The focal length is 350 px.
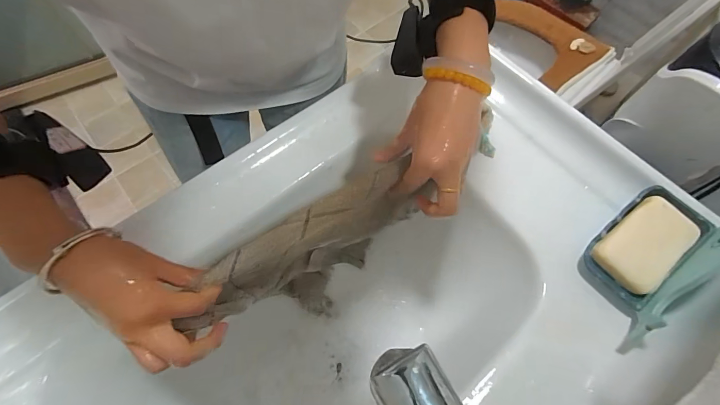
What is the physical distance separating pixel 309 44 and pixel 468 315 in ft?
1.182

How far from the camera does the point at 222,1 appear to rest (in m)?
0.268

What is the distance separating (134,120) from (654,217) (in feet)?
5.815

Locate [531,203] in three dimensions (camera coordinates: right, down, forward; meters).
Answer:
(0.208, 0.001, 0.422)

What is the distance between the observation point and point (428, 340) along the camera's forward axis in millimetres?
440

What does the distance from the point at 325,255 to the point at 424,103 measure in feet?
0.772

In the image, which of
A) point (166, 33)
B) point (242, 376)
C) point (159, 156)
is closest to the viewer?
point (166, 33)

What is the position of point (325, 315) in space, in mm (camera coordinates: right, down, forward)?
(-46, 150, 463)

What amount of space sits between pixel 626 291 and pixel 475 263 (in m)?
0.150

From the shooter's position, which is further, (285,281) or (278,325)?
(278,325)

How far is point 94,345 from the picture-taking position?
0.372 meters

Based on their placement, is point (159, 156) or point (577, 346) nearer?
point (577, 346)

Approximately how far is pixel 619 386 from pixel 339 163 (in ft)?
1.185

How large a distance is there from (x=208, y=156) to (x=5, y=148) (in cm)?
30.2

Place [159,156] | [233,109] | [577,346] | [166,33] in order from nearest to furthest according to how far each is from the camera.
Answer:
[166,33] → [577,346] → [233,109] → [159,156]

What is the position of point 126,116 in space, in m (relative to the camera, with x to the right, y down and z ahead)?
(-1.012, -0.374, 1.507)

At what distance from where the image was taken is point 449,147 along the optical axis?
1.020ft

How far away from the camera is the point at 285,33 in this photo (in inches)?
13.12

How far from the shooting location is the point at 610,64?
965mm

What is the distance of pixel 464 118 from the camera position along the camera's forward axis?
31.4 centimetres

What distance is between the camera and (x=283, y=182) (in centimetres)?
42.1

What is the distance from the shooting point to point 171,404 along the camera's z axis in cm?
39.5

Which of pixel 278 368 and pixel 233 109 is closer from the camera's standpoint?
pixel 278 368
